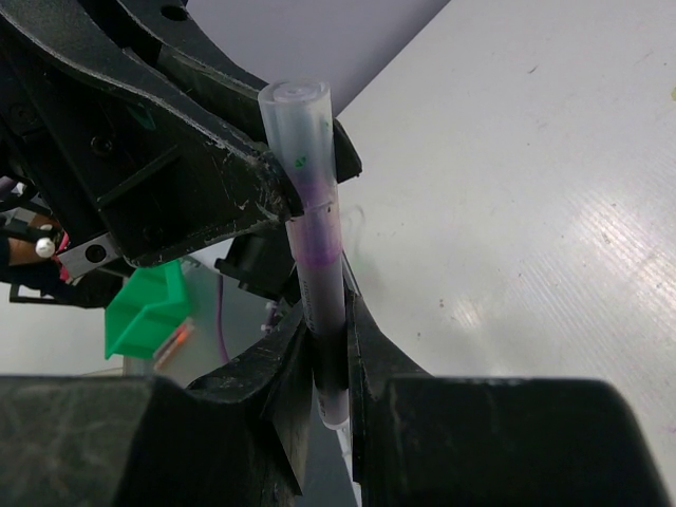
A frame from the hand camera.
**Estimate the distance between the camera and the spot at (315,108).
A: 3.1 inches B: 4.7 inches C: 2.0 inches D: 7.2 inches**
A

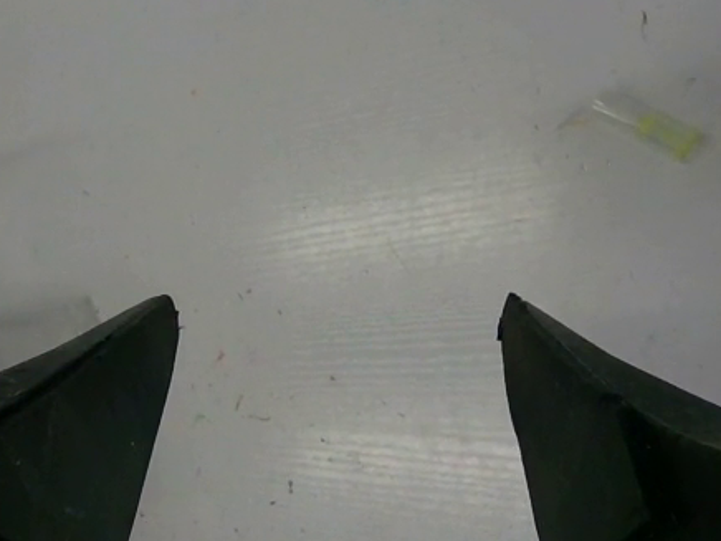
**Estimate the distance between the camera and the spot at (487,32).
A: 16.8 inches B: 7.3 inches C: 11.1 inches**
C

